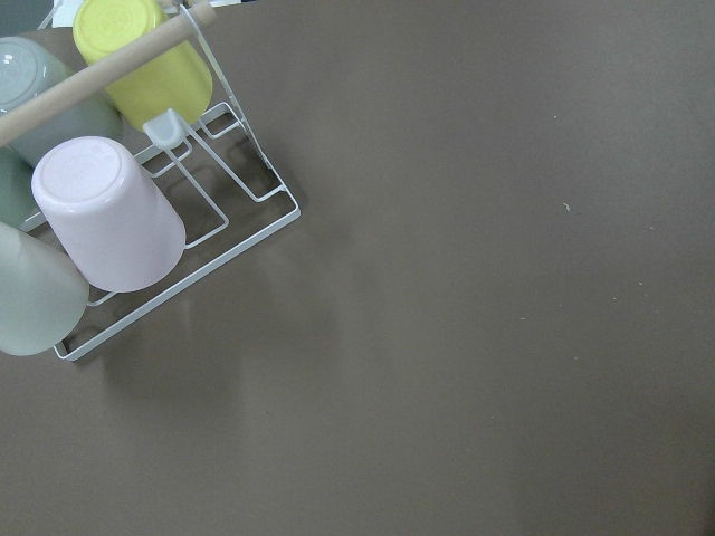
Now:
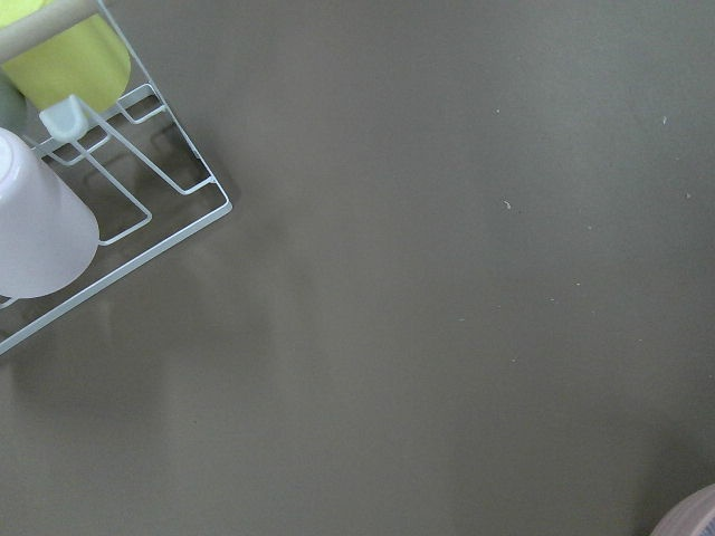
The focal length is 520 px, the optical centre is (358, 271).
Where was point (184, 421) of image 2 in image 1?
[258, 411]
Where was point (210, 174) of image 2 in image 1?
[281, 183]
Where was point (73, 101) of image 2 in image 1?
[171, 113]
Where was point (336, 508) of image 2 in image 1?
[401, 499]
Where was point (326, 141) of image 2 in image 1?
[388, 150]
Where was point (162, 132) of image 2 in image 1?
[236, 145]
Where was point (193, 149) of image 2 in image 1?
[265, 159]
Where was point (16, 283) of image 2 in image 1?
[115, 278]
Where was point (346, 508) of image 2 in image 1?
[411, 499]
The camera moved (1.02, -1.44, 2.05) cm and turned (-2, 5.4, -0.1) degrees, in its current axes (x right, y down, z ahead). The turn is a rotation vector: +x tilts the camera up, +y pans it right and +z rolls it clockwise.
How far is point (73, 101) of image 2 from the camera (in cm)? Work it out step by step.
In image 1: (171, 113)
Lens distortion: small
Corrected for the turn = (171, 113) rotated by (2, -5.4, 0.1) degrees = (111, 86)
Disparity in x = 111 - 73 = 38 px
Pixels from centre = 111 - 358 = -247 px
Depth = (focal length * move right - pixels from centre * move ahead) / disparity = (520 * 1.02 - (-247) * 2.05) / 38 = (530.4 - (-506.35)) / 38 = 1036.75 / 38 = 27.3 cm
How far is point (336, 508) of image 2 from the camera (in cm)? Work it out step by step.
In image 1: (401, 499)
Lens distortion: small
Corrected for the turn = (401, 499) rotated by (2, -5.4, 0.1) degrees = (351, 477)
Disparity in y = 477 - 508 = -31 px
Pixels from centre = 477 - 271 = 206 px
Depth = (focal length * move down - pixels from centre * move ahead) / disparity = (520 * (-1.44) - 206 * 2.05) / (-31) = (-748.8 - 422.3) / (-31) = -1171.1 / (-31) = 37.8 cm
